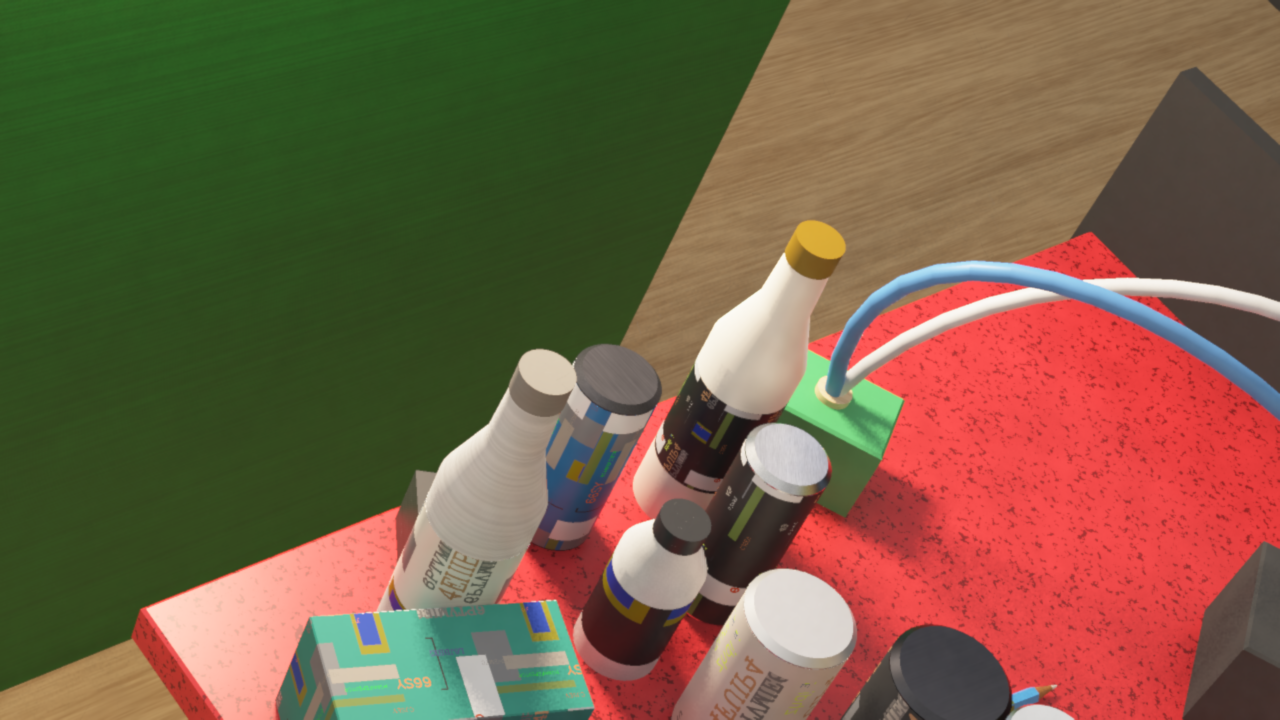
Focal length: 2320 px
the bottle located at x=485, y=498 camera distance - 119 cm
viewer distance to the can located at x=594, y=440 - 131 cm
nearer the camera, the spot at x=324, y=662 or the spot at x=1057, y=669 - the spot at x=324, y=662
